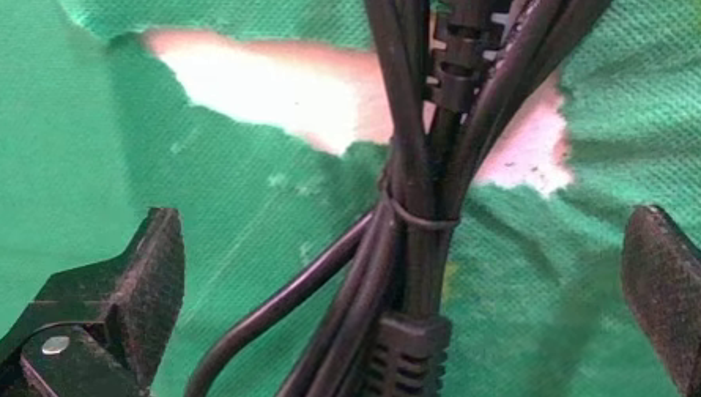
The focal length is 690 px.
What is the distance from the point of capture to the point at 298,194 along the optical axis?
0.193 m

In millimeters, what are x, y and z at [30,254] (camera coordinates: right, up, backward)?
(-103, -18, -223)

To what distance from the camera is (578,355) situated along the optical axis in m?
0.190

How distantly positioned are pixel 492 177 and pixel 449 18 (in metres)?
0.051

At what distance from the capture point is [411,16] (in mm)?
142

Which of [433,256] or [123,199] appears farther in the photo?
[123,199]

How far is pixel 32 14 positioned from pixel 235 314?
105 millimetres

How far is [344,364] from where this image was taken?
16.5 cm

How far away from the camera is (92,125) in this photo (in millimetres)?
201

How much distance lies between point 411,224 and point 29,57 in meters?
0.126

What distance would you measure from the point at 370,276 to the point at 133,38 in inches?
3.69

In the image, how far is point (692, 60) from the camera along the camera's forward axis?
0.154 metres

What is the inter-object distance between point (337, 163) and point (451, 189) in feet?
0.151

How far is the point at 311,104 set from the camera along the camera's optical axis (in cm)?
18.3

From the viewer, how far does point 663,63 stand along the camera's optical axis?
0.155 metres

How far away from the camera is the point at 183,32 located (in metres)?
0.183

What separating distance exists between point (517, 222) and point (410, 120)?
51 millimetres

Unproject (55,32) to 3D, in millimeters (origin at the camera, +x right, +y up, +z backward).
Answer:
(-83, 47, -194)

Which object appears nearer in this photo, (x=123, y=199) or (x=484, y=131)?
(x=484, y=131)

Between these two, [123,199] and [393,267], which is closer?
[393,267]

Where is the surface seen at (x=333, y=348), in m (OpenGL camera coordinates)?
(-0.004, -0.036, -0.165)
